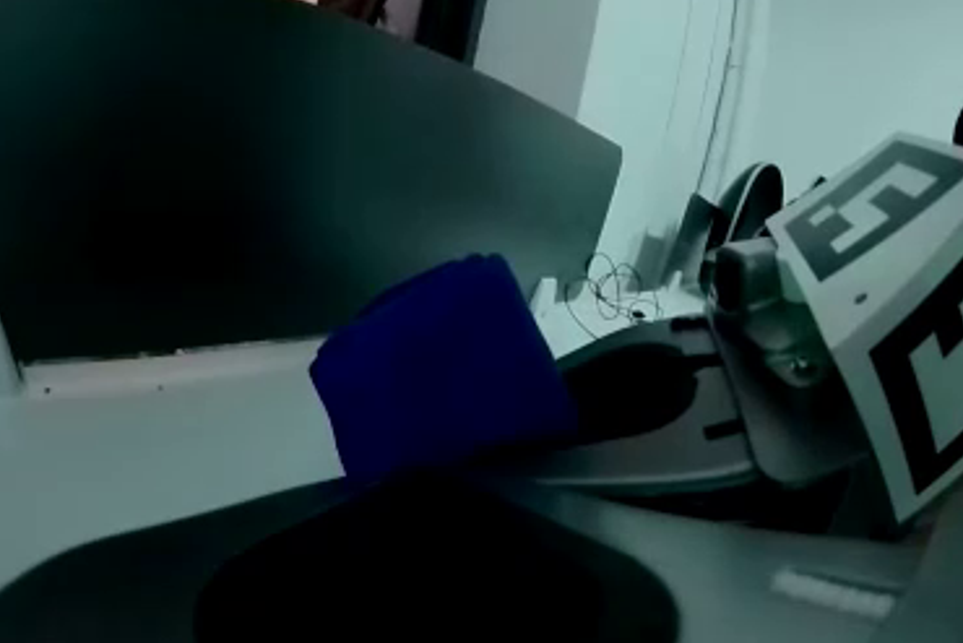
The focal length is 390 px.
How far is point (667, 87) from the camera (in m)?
0.78
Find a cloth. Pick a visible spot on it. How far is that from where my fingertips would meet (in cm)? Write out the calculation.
Where the fingertips would meet: pixel (453, 460), depth ≈ 11.0 cm
Cloth: pixel (433, 368), depth ≈ 13.1 cm
Forward = object depth - fingertip depth = 13.1 - 11.0 = 2.1 cm
Right of the fingertips ≈ -0.6 cm
Down from the fingertips ≈ -2.3 cm
Total distance = √(forward² + right² + down²) = √(2.1² + (-0.6)² + (-2.3)²) = 3.2 cm
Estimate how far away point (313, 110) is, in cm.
24.3
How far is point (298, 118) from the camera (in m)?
0.24
